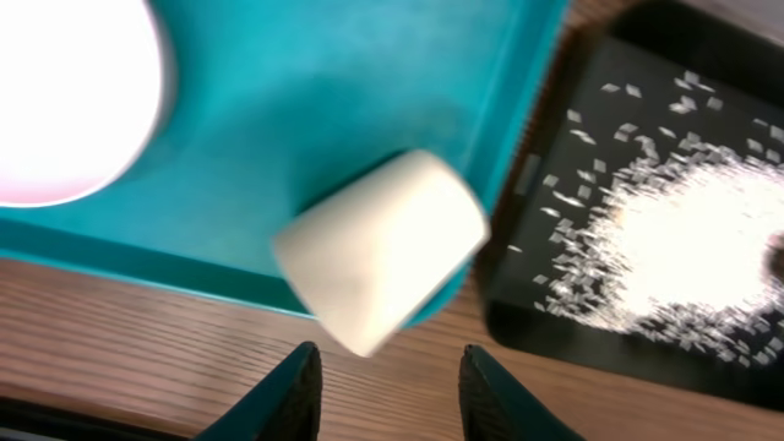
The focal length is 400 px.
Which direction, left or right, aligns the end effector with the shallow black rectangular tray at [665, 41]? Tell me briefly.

Pretty sure it's right.

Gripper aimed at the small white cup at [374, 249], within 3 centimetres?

Yes

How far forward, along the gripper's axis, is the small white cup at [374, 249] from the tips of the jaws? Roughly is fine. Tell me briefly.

That'd be 8 centimetres.

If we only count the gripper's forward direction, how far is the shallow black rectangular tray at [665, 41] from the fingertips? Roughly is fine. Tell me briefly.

The shallow black rectangular tray at [665, 41]: 15 centimetres.

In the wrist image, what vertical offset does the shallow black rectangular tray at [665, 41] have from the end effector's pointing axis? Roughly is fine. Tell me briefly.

Nudge it 7 centimetres up.

